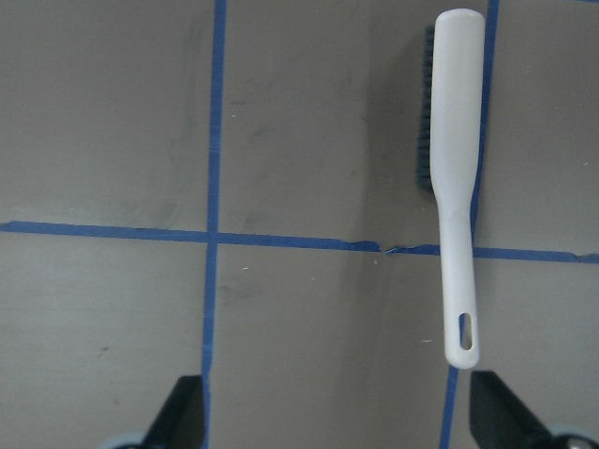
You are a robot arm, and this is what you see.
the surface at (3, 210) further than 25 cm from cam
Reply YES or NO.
YES
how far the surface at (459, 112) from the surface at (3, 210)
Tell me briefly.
It comes to 39.2 cm.
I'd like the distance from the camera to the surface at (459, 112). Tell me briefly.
Somewhere near 33.6 cm.
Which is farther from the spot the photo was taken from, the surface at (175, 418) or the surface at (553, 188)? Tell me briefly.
It would be the surface at (553, 188).
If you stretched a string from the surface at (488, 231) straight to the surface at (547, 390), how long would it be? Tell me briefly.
Best guess: 18.0 cm.
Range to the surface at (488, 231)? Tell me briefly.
I'd say 40.9 cm.
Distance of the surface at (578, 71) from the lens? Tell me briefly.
About 39.1 cm from the camera.
